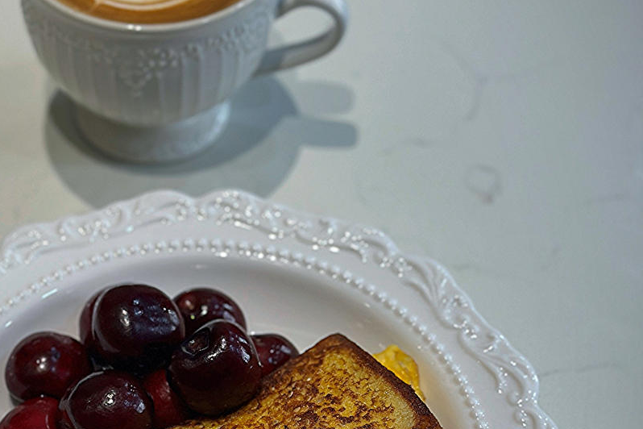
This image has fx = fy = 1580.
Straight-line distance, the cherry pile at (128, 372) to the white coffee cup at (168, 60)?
Estimated: 0.129 m.
